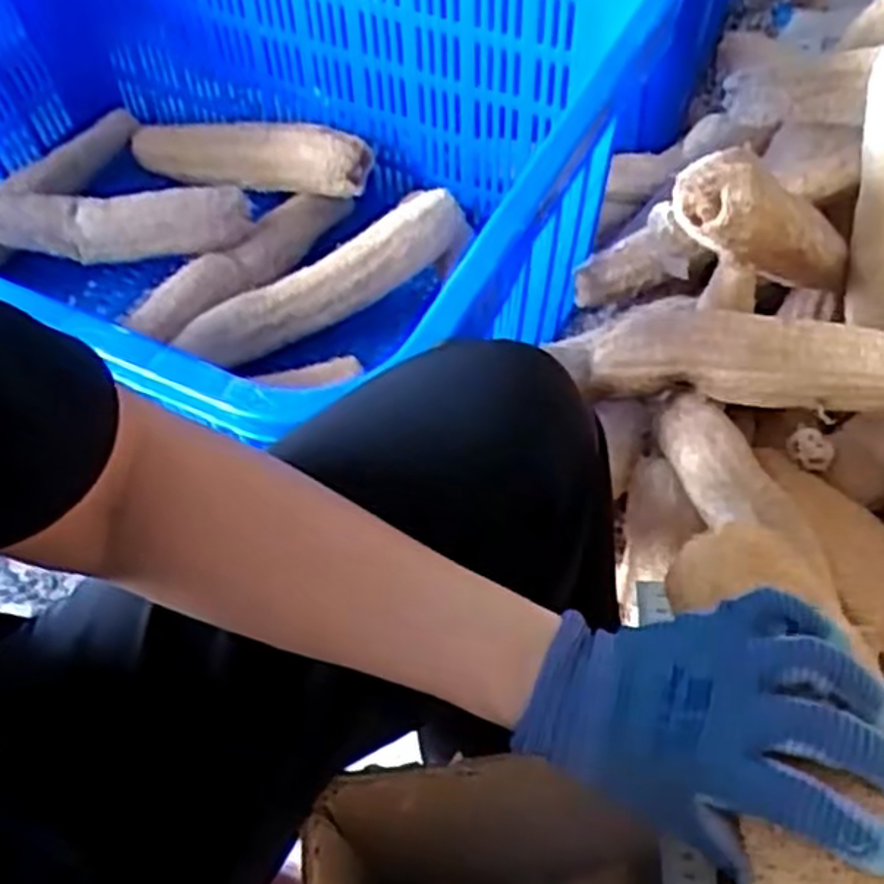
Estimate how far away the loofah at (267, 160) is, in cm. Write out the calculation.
Edge pixels: (130, 145), (373, 165)
Physical size ≈ 28.6 cm
Apparent size = √((373 − 130)² + (165 − 145)²) = 244 px
Focal length ≈ 960 px
Distance from the camera = focal length × physical size / apparent size = 960 × 28.6 / 244 = 112.5 cm
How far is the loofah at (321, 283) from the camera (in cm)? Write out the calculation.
Edge pixels: (197, 357), (461, 210)
Physical size ≈ 32.0 cm
Apparent size = √((461 − 197)² + (357 − 210)²) = 302 px
Distance from the camera = focal length × physical size / apparent size = 960 × 32.0 / 302 = 101.7 cm
